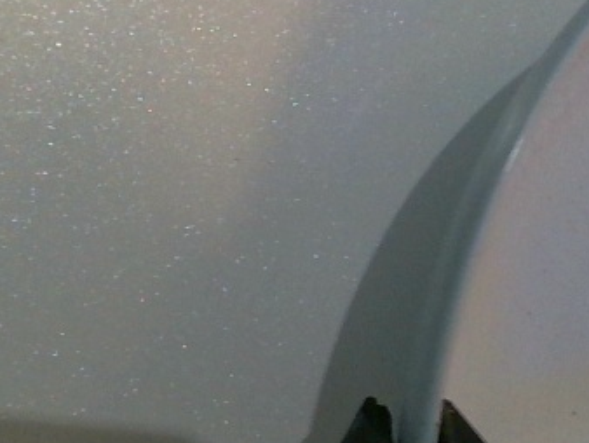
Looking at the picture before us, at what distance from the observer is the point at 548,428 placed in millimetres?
113

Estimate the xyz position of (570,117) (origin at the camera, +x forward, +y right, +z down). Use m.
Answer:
(0.116, 0.047, -0.018)

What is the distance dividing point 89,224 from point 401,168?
0.164 ft

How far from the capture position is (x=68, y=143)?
0.101m

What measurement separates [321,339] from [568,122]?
2.18 inches

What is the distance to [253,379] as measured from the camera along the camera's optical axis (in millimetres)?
109

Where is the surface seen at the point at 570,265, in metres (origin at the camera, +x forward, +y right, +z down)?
(0.116, 0.047, 0.008)

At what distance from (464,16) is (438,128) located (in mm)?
20

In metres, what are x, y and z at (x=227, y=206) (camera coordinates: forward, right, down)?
(0.108, -0.010, -0.002)

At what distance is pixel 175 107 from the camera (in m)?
0.106

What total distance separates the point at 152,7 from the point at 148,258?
0.119 feet

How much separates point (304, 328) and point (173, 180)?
0.101 ft

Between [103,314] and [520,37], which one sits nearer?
[103,314]

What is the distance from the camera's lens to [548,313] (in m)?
0.114

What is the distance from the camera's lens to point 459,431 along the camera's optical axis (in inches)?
3.37

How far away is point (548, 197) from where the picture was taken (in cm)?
11.5

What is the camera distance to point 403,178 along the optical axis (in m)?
0.116

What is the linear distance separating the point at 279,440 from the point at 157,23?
6.6cm

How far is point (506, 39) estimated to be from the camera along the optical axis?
0.122 metres
